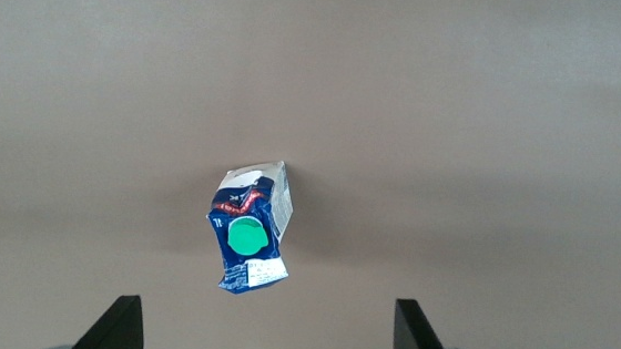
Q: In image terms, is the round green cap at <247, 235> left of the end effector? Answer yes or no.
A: Yes
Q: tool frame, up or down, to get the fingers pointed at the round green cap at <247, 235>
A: down
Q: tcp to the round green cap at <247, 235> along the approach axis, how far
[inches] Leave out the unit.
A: 8.1
